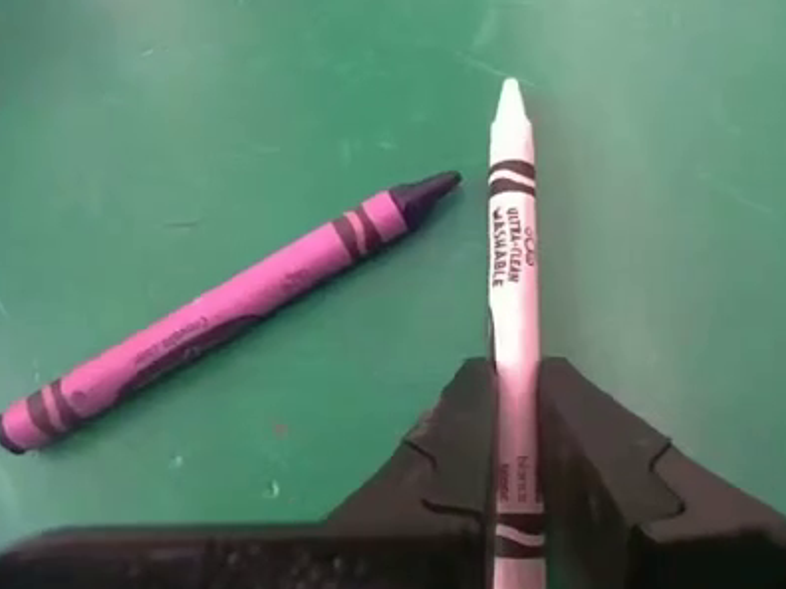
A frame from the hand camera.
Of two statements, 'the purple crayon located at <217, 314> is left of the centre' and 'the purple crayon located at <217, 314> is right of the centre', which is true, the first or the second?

The first

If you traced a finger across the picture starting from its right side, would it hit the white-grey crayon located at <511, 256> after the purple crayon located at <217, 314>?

No

